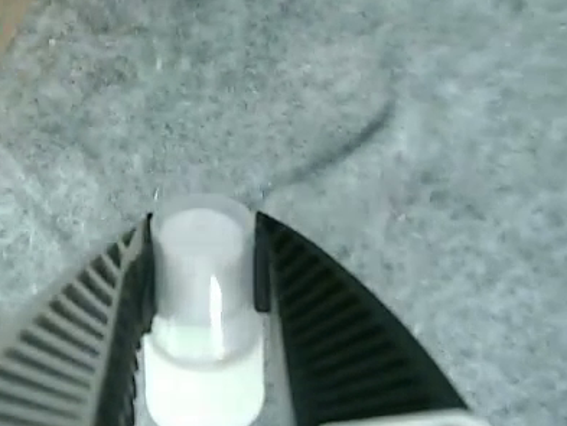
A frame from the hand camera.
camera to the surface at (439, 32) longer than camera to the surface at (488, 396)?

No.

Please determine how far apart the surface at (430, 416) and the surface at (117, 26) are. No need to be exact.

Approx. 6 inches.

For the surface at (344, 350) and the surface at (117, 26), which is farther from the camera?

The surface at (117, 26).

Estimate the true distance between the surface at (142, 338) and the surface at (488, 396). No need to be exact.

Approx. 7 inches.

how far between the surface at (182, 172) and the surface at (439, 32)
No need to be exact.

Approx. 4 inches.

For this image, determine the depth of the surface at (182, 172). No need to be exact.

Approx. 8 inches.

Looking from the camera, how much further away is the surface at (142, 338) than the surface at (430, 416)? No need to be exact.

Approx. 2 inches.

